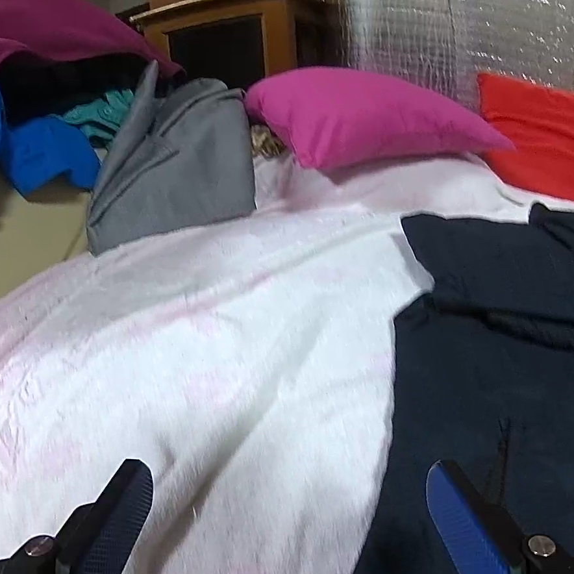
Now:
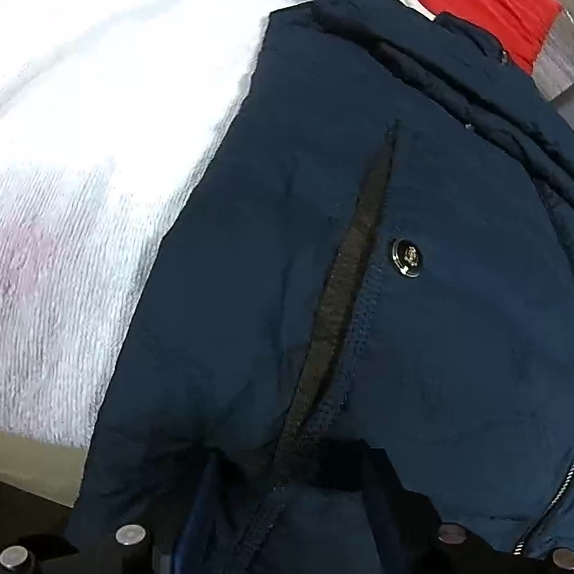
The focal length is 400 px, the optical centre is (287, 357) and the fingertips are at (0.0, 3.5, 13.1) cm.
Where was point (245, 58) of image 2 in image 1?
[383, 386]
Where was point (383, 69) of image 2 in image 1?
[495, 336]
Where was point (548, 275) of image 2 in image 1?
out of view
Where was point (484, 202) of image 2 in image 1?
out of view
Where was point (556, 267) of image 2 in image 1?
out of view
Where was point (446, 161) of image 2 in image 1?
[551, 437]
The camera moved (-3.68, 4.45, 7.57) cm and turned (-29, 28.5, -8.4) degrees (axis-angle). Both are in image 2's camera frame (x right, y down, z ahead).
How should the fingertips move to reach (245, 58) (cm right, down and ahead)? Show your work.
Match in image 1: (383, 386)
Lens distortion: too large to triangulate
Depth by eye ≈ 17.3 cm
Right of the camera ≈ -2.3 cm
Down from the camera ≈ -16.4 cm
Offset = (right, down, depth) - fingertips = (-2.3, -16.4, 17.3) - (0.0, 3.5, 13.1) = (-2.3, -19.9, 4.2) cm
Between the fingers? no
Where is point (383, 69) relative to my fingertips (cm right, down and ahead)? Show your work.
Match in image 1: (495, 336)
Lens distortion: too large to triangulate
Depth by eye ≈ 20.7 cm
Right of the camera ≈ 6.3 cm
Down from the camera ≈ -18.9 cm
Offset = (right, down, depth) - fingertips = (6.3, -18.9, 20.7) - (0.0, 3.5, 13.1) = (6.3, -22.4, 7.6) cm
Between the fingers? no
